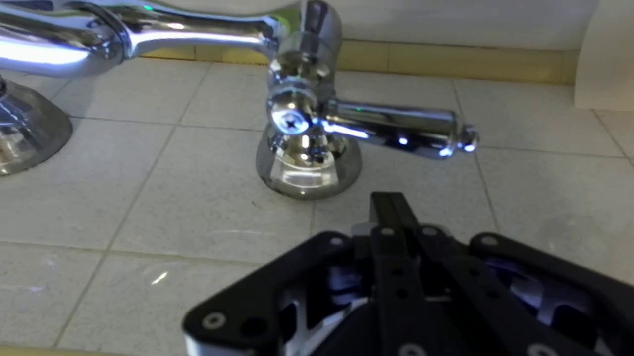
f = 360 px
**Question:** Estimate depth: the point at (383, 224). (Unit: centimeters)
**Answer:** about 13.3 cm

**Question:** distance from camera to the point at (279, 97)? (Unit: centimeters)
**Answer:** about 14.0 cm

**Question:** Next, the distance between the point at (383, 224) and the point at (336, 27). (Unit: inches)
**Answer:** about 4.1 in

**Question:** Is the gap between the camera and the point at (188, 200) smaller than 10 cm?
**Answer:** no

